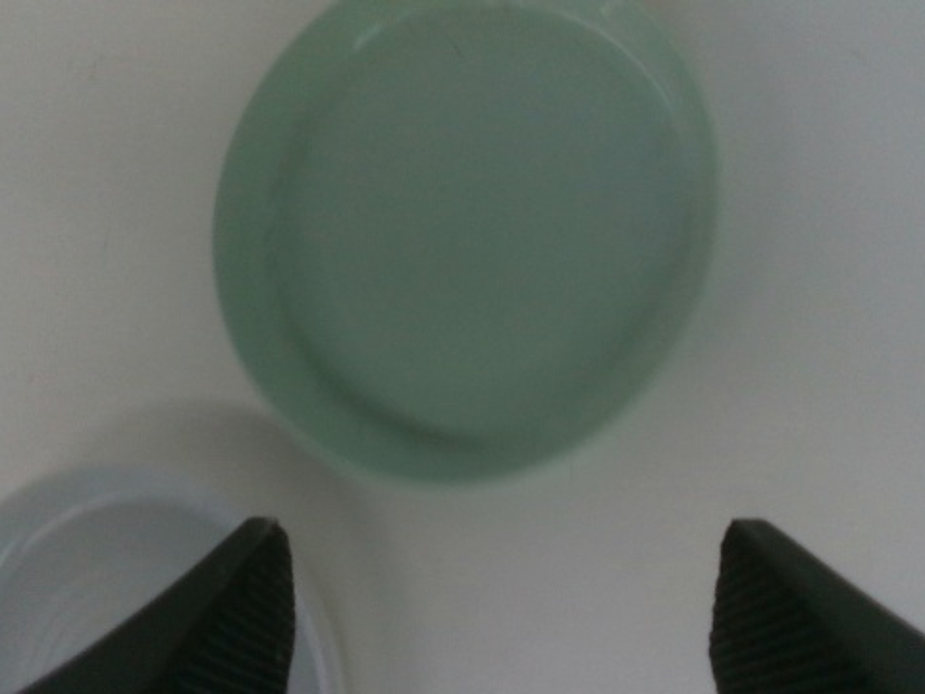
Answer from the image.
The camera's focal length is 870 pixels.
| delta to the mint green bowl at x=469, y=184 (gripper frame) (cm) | left by 0, up by 2 and forward by 22 |
